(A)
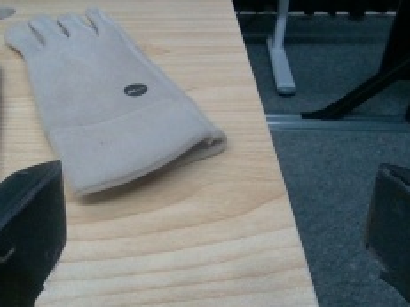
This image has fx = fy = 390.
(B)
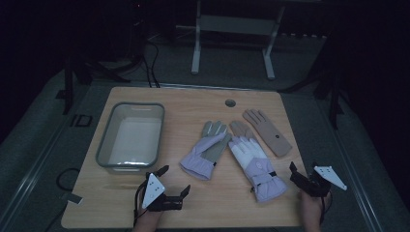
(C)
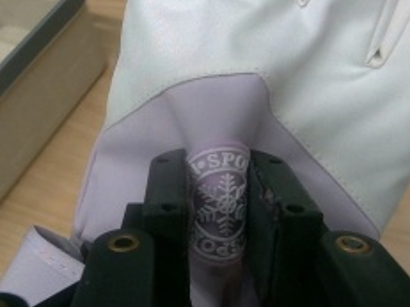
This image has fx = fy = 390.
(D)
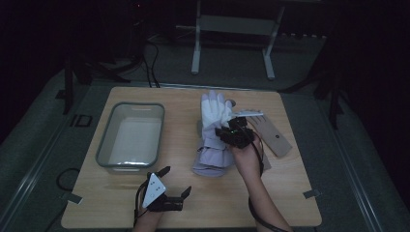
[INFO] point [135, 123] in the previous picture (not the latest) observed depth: 4.5 inches.
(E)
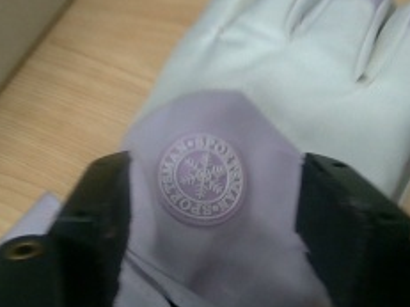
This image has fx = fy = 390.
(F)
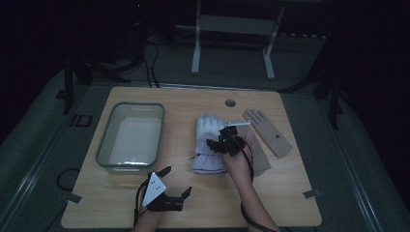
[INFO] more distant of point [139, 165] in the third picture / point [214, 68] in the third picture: Point [139, 165] in the third picture.
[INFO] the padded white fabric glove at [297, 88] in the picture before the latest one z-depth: 5.6 inches.
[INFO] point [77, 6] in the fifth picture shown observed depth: 11.3 inches.
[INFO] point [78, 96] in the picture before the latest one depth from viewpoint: 9.6 inches.
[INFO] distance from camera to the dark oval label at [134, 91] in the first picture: 9.3 inches.
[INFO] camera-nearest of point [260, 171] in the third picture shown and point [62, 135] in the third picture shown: Point [260, 171] in the third picture shown.
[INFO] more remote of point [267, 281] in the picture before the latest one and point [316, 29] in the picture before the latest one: Point [316, 29] in the picture before the latest one.
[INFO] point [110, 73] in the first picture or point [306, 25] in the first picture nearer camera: Point [110, 73] in the first picture.
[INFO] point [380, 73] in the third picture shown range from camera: 4.1 inches.
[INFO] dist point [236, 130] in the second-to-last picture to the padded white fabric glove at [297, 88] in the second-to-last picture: 1.1 inches.
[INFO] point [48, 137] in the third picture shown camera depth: 12.6 inches.
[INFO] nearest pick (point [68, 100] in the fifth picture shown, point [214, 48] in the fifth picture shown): Point [214, 48] in the fifth picture shown.
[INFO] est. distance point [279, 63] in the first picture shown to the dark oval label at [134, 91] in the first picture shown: 57.9 inches.
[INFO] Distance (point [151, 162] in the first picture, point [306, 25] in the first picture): 83.7 inches.
